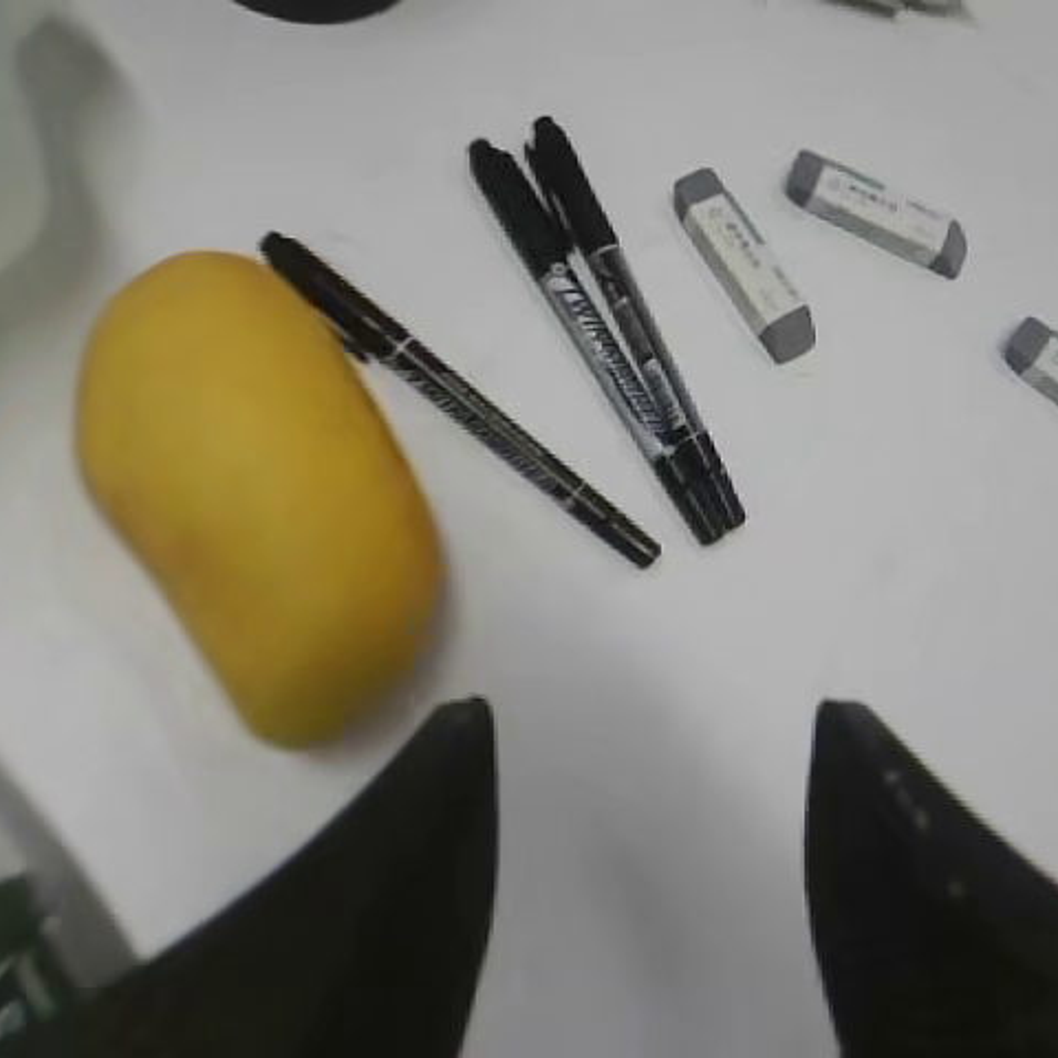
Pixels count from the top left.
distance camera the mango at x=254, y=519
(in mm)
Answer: Approx. 226 mm
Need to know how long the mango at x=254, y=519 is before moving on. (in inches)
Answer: Approx. 4.3 in
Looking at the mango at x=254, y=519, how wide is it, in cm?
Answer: Approx. 6.2 cm
